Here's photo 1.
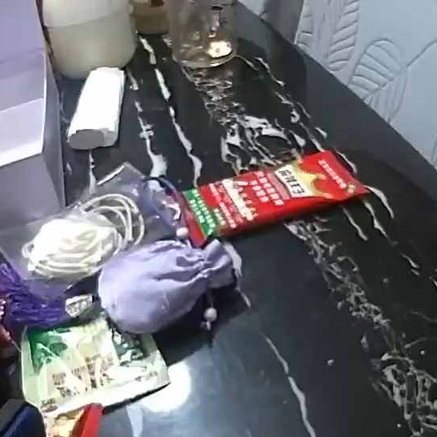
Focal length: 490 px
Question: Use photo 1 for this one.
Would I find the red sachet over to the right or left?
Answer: Right

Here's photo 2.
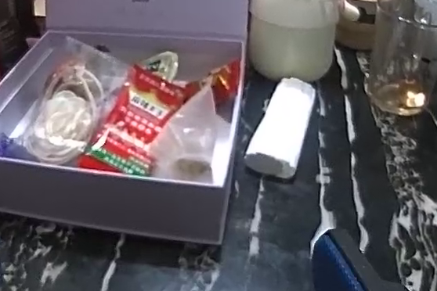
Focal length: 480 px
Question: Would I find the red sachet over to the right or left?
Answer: Left

